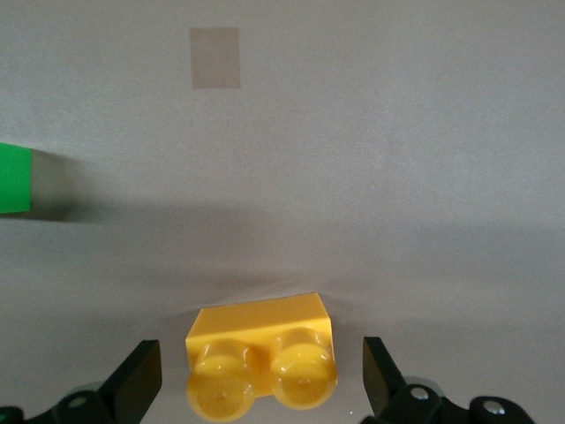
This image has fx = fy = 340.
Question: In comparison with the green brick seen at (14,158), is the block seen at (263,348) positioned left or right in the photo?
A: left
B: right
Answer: B

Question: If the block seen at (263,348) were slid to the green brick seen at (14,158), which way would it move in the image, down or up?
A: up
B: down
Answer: A

